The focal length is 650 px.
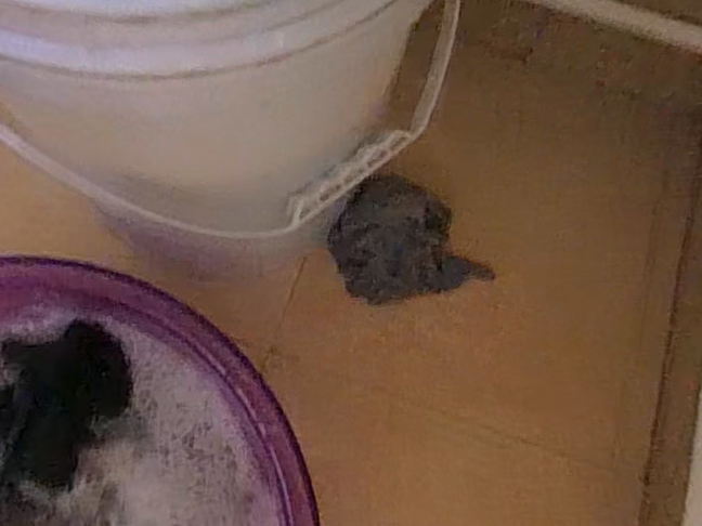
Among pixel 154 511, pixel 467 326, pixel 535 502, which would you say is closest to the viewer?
pixel 154 511

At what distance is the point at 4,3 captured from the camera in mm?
228

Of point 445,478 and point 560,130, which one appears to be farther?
point 560,130

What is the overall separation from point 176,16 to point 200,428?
27.8 centimetres

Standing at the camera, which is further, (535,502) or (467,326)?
(467,326)

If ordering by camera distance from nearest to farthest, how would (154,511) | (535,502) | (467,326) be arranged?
(154,511), (535,502), (467,326)

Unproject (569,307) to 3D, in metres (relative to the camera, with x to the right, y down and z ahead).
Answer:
(0.195, 0.040, 0.576)

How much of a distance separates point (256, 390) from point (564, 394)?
28.5 cm

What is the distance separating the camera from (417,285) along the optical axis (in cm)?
54.9

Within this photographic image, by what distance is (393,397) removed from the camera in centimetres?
53.8

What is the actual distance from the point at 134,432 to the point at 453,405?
0.26 m

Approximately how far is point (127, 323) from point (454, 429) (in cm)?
27.1

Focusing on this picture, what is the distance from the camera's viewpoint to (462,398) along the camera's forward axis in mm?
538

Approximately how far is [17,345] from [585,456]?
0.43m

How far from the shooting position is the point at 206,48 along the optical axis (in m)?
0.25

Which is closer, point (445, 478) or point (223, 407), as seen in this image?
point (223, 407)

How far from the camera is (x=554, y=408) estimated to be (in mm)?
539

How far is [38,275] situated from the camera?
408 millimetres

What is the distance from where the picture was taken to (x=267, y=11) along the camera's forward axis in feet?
0.79

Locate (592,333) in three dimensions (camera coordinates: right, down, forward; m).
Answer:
(0.211, 0.062, 0.566)

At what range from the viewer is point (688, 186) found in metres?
0.57

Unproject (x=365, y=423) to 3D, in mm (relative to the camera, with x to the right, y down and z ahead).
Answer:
(12, 132, 531)

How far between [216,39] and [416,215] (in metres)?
0.31
